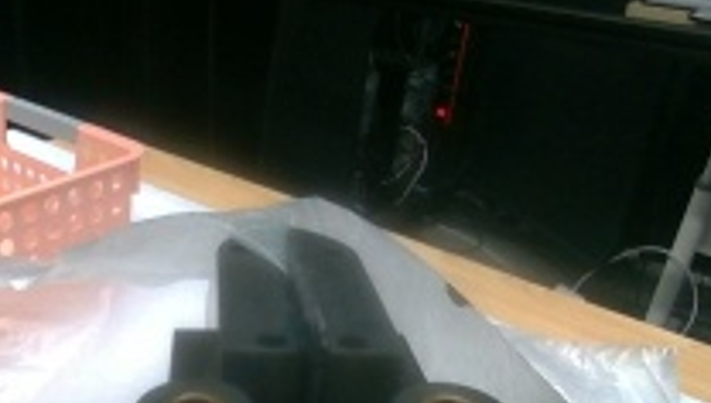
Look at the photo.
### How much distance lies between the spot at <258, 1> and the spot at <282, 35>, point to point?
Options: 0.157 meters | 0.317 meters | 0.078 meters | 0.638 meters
0.078 meters

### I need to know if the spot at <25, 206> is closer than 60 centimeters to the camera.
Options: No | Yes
Yes

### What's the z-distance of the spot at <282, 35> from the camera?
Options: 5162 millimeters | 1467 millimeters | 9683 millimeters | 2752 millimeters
1467 millimeters

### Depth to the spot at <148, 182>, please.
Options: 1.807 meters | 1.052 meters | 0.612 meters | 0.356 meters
0.612 meters

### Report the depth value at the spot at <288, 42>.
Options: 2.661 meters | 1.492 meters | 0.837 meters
1.492 meters

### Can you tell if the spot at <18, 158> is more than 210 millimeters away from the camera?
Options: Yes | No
Yes

